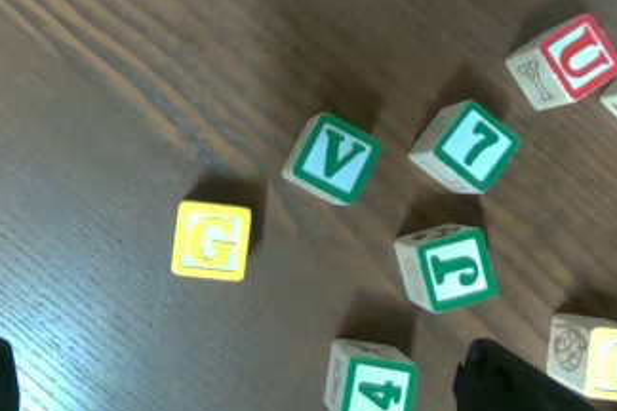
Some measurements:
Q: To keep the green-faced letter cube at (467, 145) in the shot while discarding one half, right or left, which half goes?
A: Left
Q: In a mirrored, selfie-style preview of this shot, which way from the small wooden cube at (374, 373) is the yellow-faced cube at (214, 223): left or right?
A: Right
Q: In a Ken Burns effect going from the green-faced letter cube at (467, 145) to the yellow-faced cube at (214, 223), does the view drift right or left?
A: Left
